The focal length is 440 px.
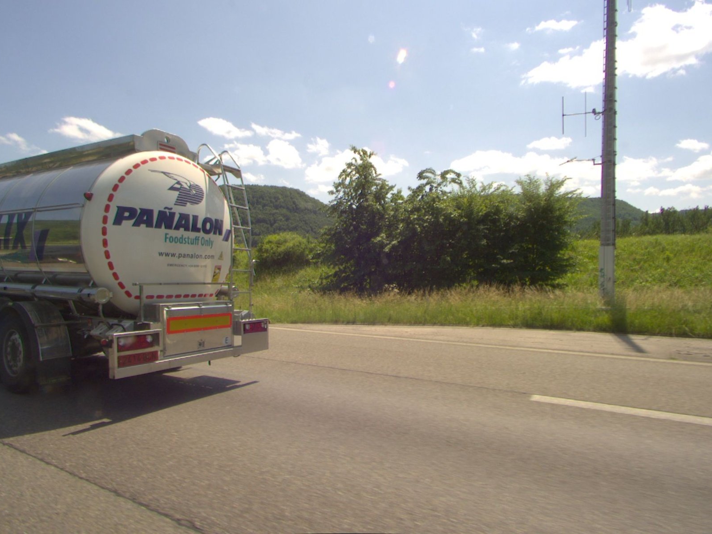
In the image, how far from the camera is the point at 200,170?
5689 mm

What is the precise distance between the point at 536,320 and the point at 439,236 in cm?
711

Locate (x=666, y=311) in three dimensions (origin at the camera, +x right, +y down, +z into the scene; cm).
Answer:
(973, 135, 1386)

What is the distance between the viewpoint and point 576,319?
48.4ft

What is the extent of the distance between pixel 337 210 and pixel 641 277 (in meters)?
17.0

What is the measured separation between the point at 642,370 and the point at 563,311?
24.5ft

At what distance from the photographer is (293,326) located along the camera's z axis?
1421 cm

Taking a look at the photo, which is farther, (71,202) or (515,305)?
(515,305)

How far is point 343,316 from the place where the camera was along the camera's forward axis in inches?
640

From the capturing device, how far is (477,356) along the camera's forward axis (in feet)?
28.8

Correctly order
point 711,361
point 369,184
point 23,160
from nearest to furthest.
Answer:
point 23,160
point 711,361
point 369,184

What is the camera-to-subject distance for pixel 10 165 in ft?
24.0

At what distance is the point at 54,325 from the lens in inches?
210

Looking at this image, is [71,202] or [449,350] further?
[449,350]

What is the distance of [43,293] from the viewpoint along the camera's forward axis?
556 cm

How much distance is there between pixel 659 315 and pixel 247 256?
13.8m

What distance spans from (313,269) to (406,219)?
45.0ft

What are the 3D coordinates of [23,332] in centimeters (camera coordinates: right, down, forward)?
(-435, 83, 562)

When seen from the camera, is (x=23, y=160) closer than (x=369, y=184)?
Yes

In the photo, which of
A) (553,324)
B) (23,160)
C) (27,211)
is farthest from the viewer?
(553,324)

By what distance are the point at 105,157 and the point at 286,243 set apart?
1244 inches

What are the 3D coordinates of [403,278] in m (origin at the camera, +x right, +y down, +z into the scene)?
(2.52, 0.57, 23.00)

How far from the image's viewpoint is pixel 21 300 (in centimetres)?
638
